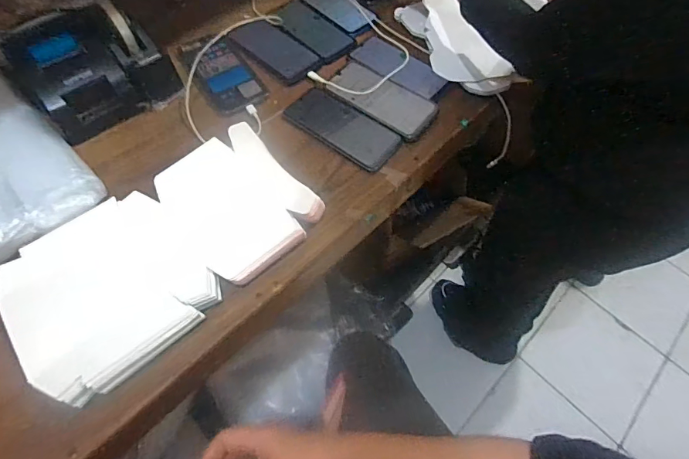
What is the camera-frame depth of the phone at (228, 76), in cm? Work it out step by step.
Opposite edges: (196, 43), (241, 111)
True span parallel to the image plane ≈ 12.6 cm
Apparent span = √((241 − 196)² + (111 − 43)²) = 82 px
Focal length ≈ 440 px
Distance = focal length × true span ÷ apparent span = 440 × 12.6 ÷ 82 = 67.6 cm
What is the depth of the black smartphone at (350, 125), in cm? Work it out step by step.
Opposite edges: (296, 100), (390, 158)
True span parallel to the image plane ≈ 15.9 cm
Apparent span = √((390 − 296)² + (158 − 100)²) = 110 px
Distance = focal length × true span ÷ apparent span = 440 × 15.9 ÷ 110 = 63.6 cm
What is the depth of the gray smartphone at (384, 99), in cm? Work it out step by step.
Opposite edges: (340, 70), (429, 125)
True span parallel to the image plane ≈ 15.9 cm
Apparent span = √((429 − 340)² + (125 − 70)²) = 105 px
Distance = focal length × true span ÷ apparent span = 440 × 15.9 ÷ 105 = 66.6 cm
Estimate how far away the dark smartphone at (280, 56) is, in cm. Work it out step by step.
Opposite edges: (241, 26), (306, 75)
True span parallel to the image plane ≈ 13.3 cm
Apparent span = √((306 − 241)² + (75 − 26)²) = 81 px
Distance = focal length × true span ÷ apparent span = 440 × 13.3 ÷ 81 = 72.2 cm
